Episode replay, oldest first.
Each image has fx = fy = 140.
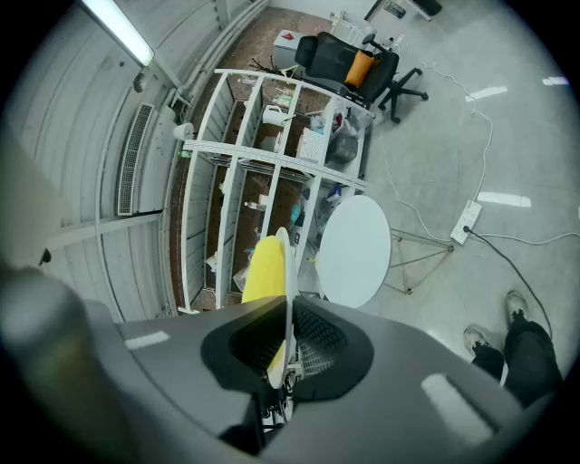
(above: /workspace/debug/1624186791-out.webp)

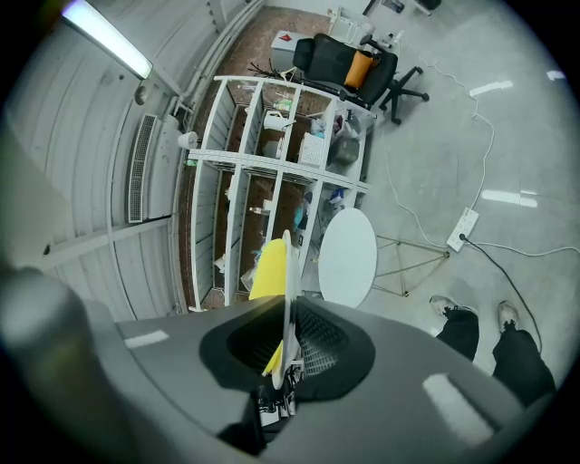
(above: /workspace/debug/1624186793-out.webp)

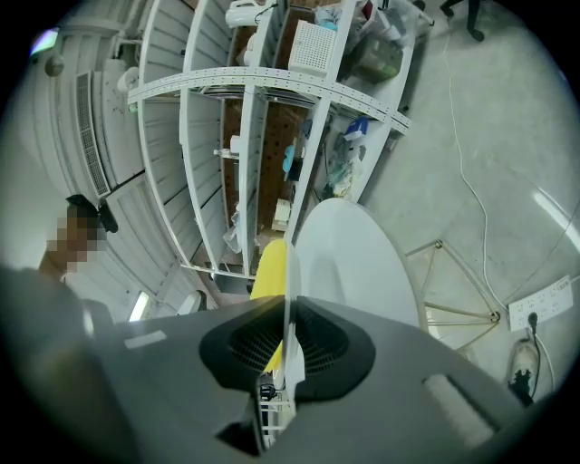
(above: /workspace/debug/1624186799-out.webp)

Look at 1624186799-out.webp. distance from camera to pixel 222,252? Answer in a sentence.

Pixel 222,252 lies at roughly 180 cm from the camera.

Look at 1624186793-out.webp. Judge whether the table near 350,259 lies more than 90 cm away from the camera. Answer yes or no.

No

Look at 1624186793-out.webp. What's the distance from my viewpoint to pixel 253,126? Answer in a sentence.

The z-distance from the camera to pixel 253,126 is 137 cm.

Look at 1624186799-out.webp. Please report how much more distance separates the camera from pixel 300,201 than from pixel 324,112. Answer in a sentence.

Behind pixel 324,112, at a greater camera distance, sits pixel 300,201, by 40 cm.

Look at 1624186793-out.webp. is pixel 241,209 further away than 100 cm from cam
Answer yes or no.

Yes

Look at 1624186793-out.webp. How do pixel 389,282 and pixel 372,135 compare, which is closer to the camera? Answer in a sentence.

Weighing pixel 389,282 against pixel 372,135 for camera distance, the nearer is pixel 389,282.

